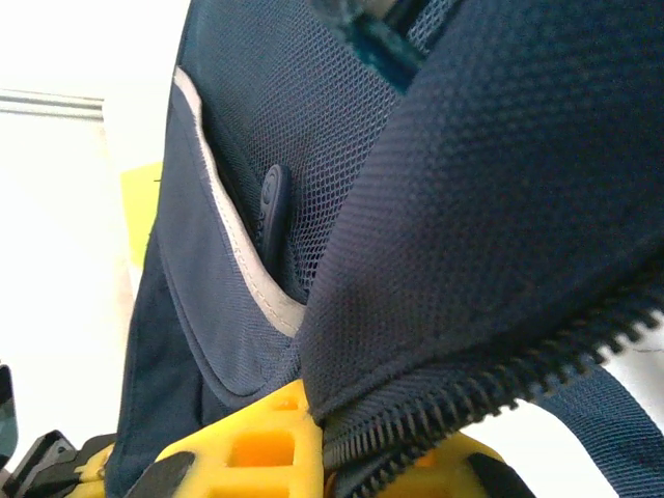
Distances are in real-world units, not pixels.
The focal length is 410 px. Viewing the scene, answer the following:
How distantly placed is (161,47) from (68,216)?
39.7 cm

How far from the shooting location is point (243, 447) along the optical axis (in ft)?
0.227

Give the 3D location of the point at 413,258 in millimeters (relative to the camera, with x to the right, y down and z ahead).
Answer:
(11, 1, 58)

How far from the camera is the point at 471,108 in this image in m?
0.050

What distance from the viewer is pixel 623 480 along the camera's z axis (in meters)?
0.143

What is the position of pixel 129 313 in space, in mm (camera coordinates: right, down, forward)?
(-373, 118, 734)

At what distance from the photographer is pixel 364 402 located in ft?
0.217

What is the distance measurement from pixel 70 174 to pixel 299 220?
2.449ft

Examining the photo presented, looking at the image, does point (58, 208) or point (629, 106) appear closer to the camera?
point (629, 106)

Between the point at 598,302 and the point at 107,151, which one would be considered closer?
the point at 598,302

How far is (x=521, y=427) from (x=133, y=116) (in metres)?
0.590

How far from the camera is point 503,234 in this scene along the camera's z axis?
0.051m

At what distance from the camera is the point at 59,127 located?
0.698m

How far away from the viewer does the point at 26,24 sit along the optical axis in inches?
20.03

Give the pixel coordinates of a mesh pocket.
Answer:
(311, 135)

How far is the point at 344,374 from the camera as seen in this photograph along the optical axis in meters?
0.071

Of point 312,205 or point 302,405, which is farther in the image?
point 312,205

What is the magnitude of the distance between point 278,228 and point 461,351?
0.078 metres
